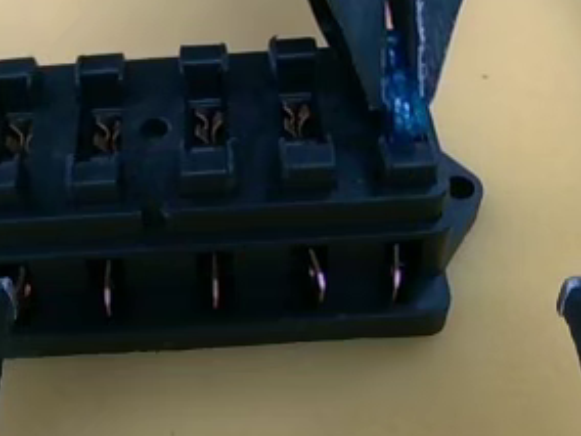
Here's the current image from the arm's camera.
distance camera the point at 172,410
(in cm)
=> Its depth is about 12.9 centimetres.
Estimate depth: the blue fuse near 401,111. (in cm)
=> Estimated at 12.3 centimetres.
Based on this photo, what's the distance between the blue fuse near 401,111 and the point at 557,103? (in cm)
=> 5.4 centimetres or so.
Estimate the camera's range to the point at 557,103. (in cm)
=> The camera is 16.3 centimetres from the point at 557,103.
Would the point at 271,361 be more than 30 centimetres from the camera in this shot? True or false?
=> False.
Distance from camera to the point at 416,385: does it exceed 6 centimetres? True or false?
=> True.
